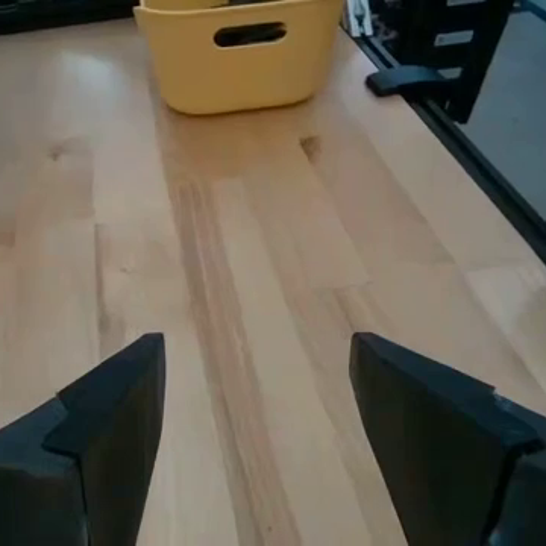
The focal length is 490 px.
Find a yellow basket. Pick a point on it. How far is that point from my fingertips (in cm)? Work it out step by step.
Where the fingertips would meet: pixel (258, 363), depth ≈ 11.0 cm
Yellow basket: pixel (217, 78), depth ≈ 33.2 cm
Forward = object depth - fingertip depth = 33.2 - 11.0 = 22.2 cm
Right of the fingertips ≈ -0.7 cm
Down from the fingertips ≈ -15.4 cm
Total distance = √(forward² + right² + down²) = √(22.2² + (-0.7)² + (-15.4)²) = 27.0 cm
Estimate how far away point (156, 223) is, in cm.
29.0
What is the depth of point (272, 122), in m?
0.353
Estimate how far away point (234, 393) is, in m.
0.215
